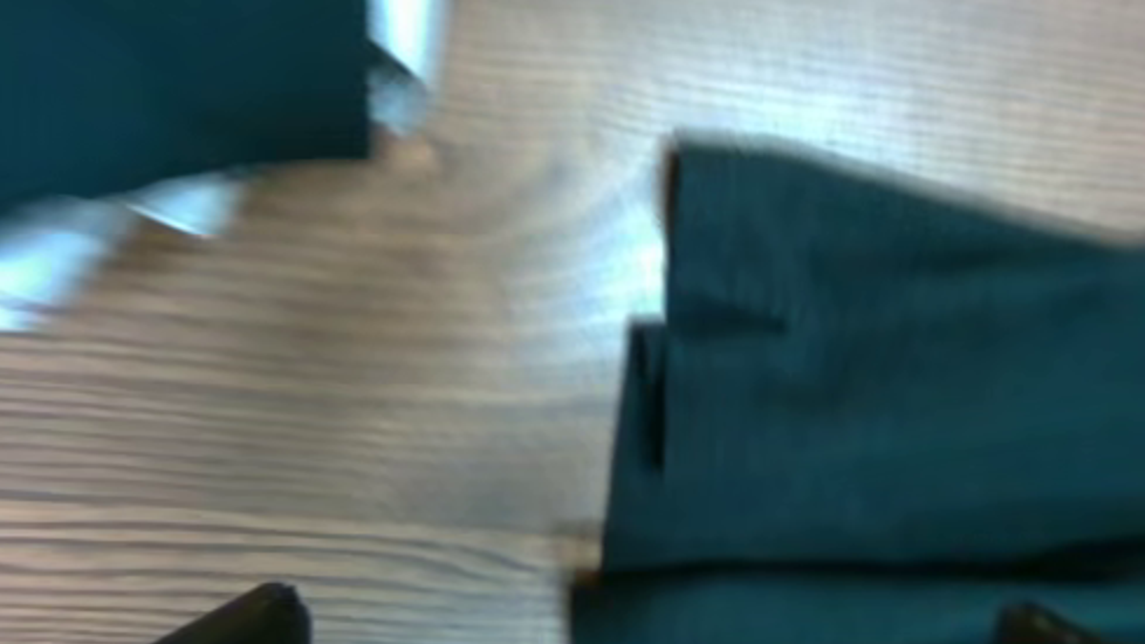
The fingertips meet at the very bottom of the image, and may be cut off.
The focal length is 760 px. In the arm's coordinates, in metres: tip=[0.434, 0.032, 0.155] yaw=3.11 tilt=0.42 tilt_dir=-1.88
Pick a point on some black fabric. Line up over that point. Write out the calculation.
Black fabric: pixel (970, 413)
Where the gripper would land: (592, 434)
Gap right in the image ≈ 0.132 m
Gap up in the image ≈ 0.006 m
Image right, in the arm's axes = (cos(yaw), sin(yaw)) = (cos(3.11), sin(3.11)) = (-1.000, 0.032)
Image up, in the arm's axes = (-sin(yaw), cos(yaw)) = (-0.032, -1.000)
Move = gap right × image right + gap up × image up = 0.132 × (-1.000, 0.032) + 0.006 × (-0.032, -1.000) = (-0.132, -0.002) m
New position = tip + move = (0.434, 0.032) + (-0.132, -0.002) = (0.302, 0.030) m
Length of the move = √((-0.132)² + (-0.002)²) = 0.132 m
Already lined up (within 0.02 m)? 0.132 ≥ 0.02, so no
